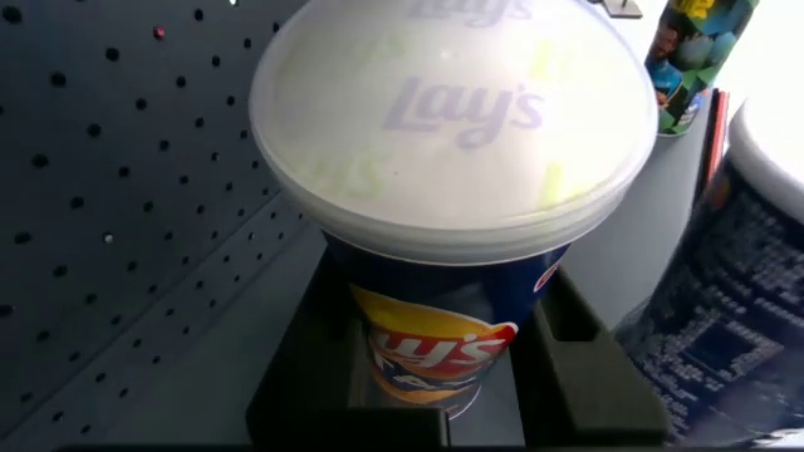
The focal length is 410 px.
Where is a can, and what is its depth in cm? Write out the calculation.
Position in the image: (701, 24)
Edges: (654, 36), (718, 72)
Size in pixels = sqrt((718 - 654)**2 + (72 - 36)**2) = 73 px
Real size ~ 6.6 cm
Distance = focal length * real size / size in pixels = 410 * 6.6 / 73 = 37.1 cm
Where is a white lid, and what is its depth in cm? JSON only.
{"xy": [454, 121], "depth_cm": 5.9}
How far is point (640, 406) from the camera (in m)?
0.066
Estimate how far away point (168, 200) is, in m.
0.261
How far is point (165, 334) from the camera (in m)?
0.282
